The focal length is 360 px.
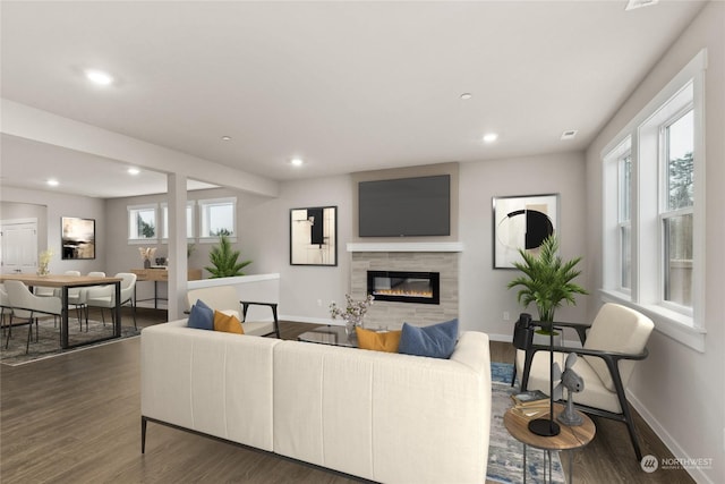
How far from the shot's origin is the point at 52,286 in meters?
4.76

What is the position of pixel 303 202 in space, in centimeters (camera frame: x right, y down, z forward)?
(-107, -71, 639)

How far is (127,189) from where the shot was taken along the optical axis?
7406 millimetres

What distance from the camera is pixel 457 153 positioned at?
4777 millimetres

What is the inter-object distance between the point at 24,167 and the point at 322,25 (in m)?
6.02

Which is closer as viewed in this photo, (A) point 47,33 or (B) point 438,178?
(A) point 47,33

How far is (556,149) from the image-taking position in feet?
15.0

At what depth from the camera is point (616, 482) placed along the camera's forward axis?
1.95 meters

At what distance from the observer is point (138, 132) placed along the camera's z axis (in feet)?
12.6

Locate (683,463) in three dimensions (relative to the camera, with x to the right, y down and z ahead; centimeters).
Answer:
(188, 129, 208)

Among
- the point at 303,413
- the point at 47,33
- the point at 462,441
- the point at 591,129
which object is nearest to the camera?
the point at 462,441

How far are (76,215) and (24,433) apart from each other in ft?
23.5

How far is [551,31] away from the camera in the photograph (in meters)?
2.12

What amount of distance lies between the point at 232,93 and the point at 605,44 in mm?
2713

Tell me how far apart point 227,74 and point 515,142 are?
330cm

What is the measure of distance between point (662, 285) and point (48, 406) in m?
4.97

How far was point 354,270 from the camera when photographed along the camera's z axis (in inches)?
228

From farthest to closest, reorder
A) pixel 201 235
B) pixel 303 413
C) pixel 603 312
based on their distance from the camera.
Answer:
pixel 201 235
pixel 603 312
pixel 303 413

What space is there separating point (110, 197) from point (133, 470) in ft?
27.3

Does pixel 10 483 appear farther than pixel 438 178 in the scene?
No

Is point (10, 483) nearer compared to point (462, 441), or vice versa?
point (462, 441)

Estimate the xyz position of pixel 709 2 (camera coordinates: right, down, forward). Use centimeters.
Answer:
(181, -125, 186)

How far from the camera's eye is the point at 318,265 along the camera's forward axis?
6.24 m
